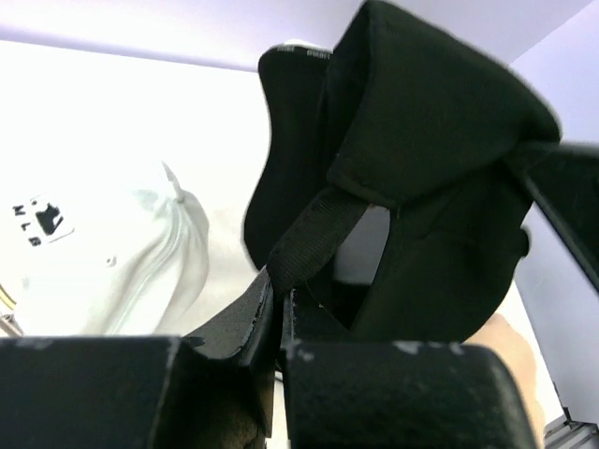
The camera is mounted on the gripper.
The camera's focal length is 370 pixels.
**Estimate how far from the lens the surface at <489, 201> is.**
17.0cm

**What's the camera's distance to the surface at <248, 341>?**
7.3cm

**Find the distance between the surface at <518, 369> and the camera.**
31.6cm

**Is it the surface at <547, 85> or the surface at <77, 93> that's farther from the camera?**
the surface at <547, 85>

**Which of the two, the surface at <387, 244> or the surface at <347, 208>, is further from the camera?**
the surface at <387, 244>

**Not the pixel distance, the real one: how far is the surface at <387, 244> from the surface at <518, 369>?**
24.7cm

